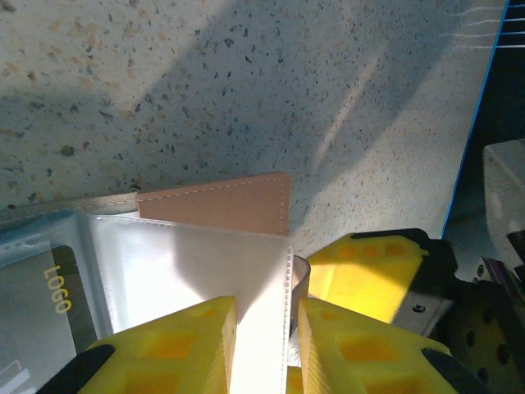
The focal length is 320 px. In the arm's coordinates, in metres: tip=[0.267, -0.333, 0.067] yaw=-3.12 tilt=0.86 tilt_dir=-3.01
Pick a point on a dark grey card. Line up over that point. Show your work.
Dark grey card: at (49, 321)
Spot straight below the gripper: (266, 313)
Error right in the image ≈ -0.044 m
Error up in the image ≈ 0.002 m
Image right, in the arm's axes = (cos(yaw), sin(yaw)) = (cos(-3.12), sin(-3.12)) = (-1.000, -0.022)
Image up, in the arm's axes = (-sin(yaw), cos(yaw)) = (0.022, -1.000)
Move = error right · image right + error up · image up = -0.044 · (-1.000, -0.022) + 0.002 · (0.022, -1.000) = (0.044, -0.001) m
New position = tip + move = (0.267, -0.333) + (0.044, -0.001) = (0.311, -0.334) m
Length of the move = √(0.044² + (-0.001)²) = 0.044 m
Lined up before moving (within 0.02 m)? 0.044 ≥ 0.02, so no
